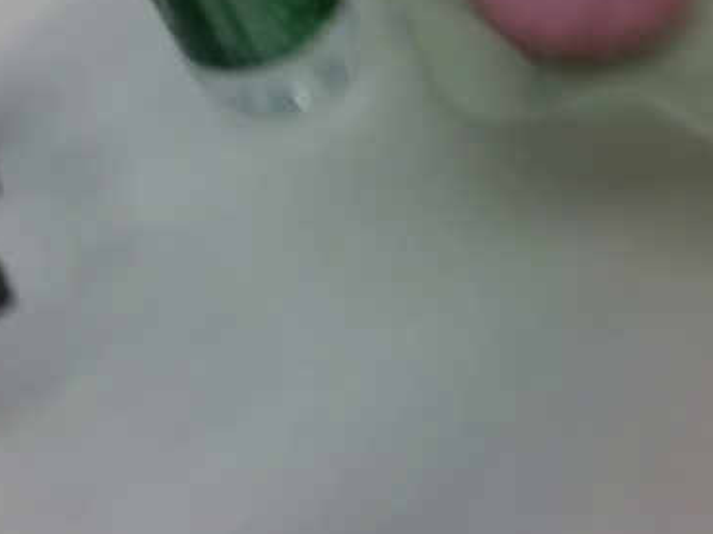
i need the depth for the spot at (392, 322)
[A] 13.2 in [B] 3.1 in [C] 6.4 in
[A] 13.2 in
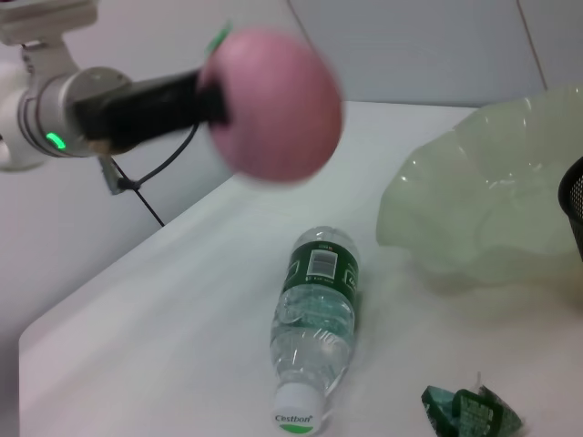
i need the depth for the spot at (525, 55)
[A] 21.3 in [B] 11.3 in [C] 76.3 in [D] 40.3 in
[A] 21.3 in
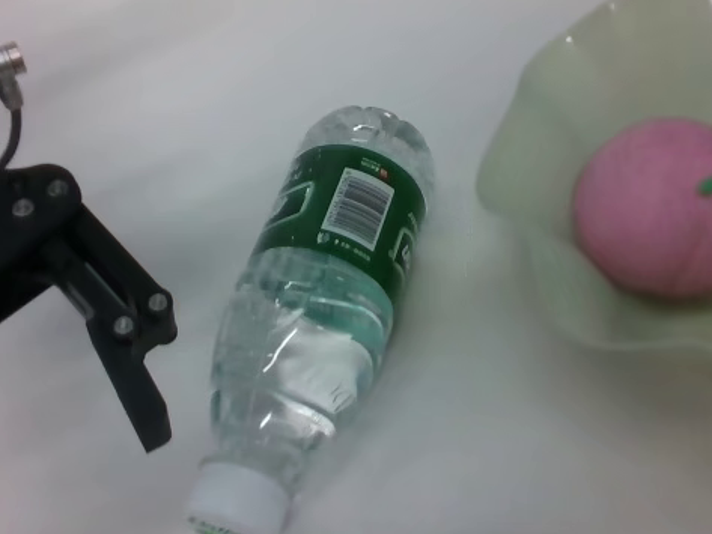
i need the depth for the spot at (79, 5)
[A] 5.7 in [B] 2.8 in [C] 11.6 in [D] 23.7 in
[D] 23.7 in
